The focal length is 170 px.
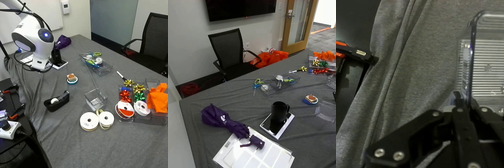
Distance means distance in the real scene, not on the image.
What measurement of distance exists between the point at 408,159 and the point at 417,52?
10.86 inches

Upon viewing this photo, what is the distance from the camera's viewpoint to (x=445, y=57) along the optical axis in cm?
33.4

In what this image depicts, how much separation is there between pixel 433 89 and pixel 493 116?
0.20 m

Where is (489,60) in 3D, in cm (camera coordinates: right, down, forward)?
(8.3, -2.8, 19.9)

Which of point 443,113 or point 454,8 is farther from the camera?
point 454,8

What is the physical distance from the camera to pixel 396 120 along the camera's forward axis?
30.2 centimetres

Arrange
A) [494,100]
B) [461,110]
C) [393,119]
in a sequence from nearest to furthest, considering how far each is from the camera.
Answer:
[461,110], [494,100], [393,119]

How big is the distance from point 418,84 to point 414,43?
8.4 cm

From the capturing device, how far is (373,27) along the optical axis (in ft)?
1.19

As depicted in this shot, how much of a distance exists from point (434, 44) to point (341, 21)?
0.692 feet

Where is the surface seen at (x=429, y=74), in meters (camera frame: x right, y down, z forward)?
(0.019, -0.018, 0.327)

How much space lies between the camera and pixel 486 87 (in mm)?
208

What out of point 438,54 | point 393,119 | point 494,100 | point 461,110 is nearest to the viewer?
point 461,110

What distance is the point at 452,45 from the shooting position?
34.1cm

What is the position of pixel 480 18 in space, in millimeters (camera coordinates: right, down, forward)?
(51, -56, 141)

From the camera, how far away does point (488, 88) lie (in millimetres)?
208

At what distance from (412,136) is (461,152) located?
3.2cm

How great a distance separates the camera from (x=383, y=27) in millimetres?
357

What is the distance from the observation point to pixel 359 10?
0.39 metres

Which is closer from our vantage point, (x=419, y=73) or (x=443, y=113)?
(x=443, y=113)

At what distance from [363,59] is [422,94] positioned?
0.12 m

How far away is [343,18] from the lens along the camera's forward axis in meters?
0.39

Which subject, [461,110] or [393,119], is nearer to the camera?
[461,110]
